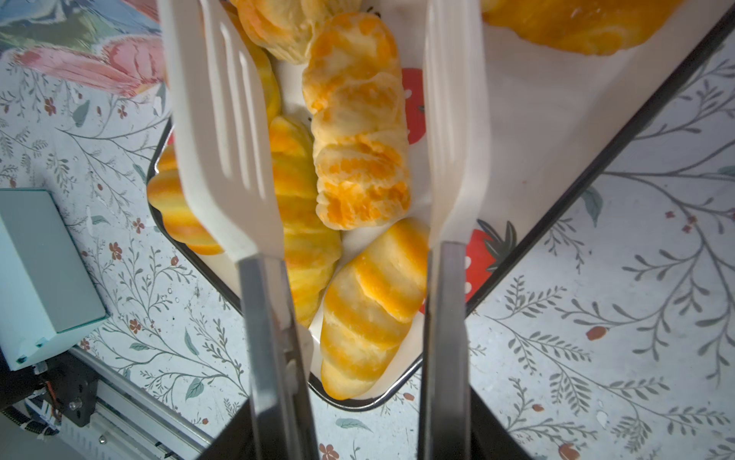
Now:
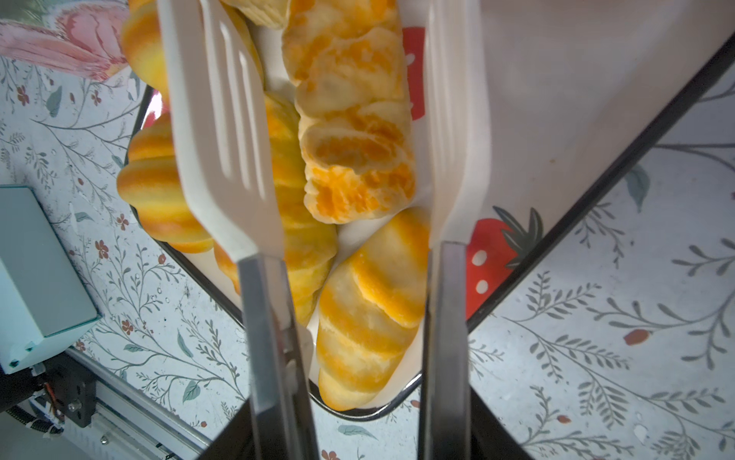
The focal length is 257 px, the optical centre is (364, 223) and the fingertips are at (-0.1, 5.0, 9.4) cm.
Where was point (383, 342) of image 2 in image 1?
[381, 334]
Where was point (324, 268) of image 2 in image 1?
[329, 269]
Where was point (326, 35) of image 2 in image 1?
[340, 75]
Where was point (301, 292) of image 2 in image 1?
[309, 290]
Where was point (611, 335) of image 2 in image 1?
[575, 331]
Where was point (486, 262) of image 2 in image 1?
[470, 266]
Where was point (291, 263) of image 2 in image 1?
[302, 263]
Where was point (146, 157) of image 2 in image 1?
[176, 168]
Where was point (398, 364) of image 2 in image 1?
[394, 355]
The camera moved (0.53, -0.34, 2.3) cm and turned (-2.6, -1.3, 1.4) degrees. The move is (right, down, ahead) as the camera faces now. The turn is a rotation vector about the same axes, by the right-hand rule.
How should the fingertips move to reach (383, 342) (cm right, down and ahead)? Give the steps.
Same point in image 1: (381, 334)
Lens distortion: small
Without the rotation = (381, 334) rotated by (2.6, 1.3, -1.4) degrees = (389, 320)
Shift in y = 320 - 342 = -22 px
Pixels from centre = 320 - 223 = 97 px
Depth = (focal length * move down - pixels from centre * move ahead) / shift = (257 * (-0.34) - 97 * 2.3) / (-22) = (-87.38 - 223.1) / (-22) = -310.48 / (-22) = 14.1 cm
Right of the camera ≈ 1.0 cm
Down from the camera ≈ 6.1 cm
Offset = (right, down, depth) - fingertips = (1.0, 6.1, 14.1) - (-0.1, 5.0, 9.4) = (1.1, 1.1, 4.7) cm
Between the fingers? no
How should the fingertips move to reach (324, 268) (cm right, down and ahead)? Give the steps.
Same point in image 1: (329, 269)
Lens distortion: small, but non-square pixels can throw off triangulation
Depth by eye ≈ 15.3 cm
Right of the camera ≈ -2.4 cm
Down from the camera ≈ 2.5 cm
Offset = (right, down, depth) - fingertips = (-2.4, 2.5, 15.3) - (-0.1, 5.0, 9.4) = (-2.3, -2.5, 5.9) cm
Between the fingers? no
